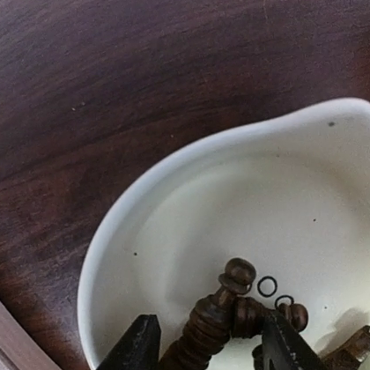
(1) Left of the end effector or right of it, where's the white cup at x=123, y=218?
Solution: Left
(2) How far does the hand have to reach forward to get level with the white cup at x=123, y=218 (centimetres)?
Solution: 0.8 centimetres
